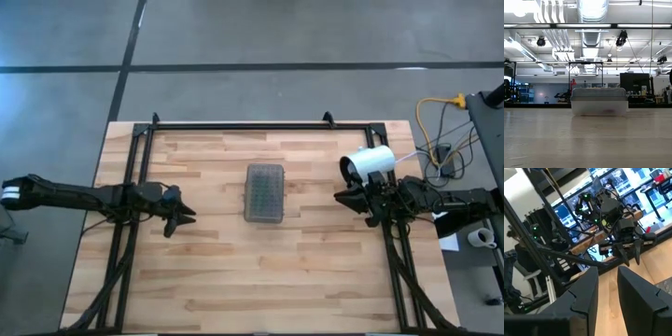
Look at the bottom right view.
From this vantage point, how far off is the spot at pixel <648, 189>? 383.3 cm.
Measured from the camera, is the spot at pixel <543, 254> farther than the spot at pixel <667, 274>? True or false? true
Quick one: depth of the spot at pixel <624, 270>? Its depth is about 9.9 cm.
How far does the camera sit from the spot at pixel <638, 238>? Roughly 57.7 cm.
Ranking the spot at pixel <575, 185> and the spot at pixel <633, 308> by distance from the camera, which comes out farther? The spot at pixel <575, 185>, by depth.
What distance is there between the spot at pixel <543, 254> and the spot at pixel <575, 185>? Looks like 342.7 cm.
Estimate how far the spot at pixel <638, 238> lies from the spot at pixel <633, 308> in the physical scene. It's about 52.0 cm.
